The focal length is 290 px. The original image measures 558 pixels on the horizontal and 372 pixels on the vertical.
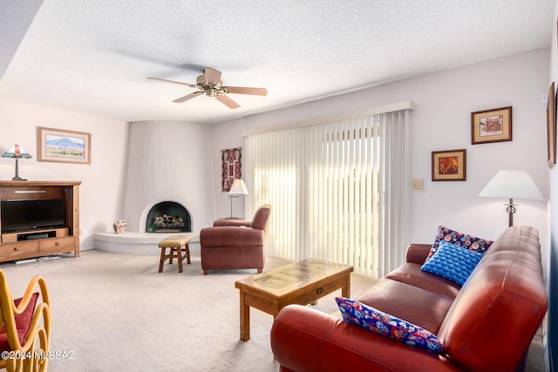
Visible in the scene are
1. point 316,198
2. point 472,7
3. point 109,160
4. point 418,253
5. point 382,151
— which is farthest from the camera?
point 109,160

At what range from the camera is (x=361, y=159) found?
12.6ft

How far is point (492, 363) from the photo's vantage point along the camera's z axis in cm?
90

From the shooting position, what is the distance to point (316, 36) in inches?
99.0

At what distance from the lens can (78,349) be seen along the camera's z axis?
2.13 meters

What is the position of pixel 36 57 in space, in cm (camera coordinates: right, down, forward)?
(-243, -128, 292)

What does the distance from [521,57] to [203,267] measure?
420cm

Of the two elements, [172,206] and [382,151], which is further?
[172,206]

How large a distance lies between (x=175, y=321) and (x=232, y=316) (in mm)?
490

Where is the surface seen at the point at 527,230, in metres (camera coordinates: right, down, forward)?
(1.63, 0.29, 1.92)

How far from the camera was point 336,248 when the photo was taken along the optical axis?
13.5 feet

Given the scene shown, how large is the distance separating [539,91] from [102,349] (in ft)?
14.1

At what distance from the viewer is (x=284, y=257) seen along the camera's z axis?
15.8 ft

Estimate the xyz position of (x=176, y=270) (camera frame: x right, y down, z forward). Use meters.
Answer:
(-1.43, 1.18, 4.07)

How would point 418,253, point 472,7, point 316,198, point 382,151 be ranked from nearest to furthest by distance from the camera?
1. point 472,7
2. point 418,253
3. point 382,151
4. point 316,198

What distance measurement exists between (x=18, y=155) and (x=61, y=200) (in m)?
0.93

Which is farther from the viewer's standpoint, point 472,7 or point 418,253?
point 418,253

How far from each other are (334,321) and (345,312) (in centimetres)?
7

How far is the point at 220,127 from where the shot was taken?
617 centimetres

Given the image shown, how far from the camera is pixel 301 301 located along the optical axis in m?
2.17

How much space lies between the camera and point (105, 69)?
10.5ft

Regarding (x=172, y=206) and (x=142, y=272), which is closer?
(x=142, y=272)

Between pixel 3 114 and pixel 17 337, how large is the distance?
483cm
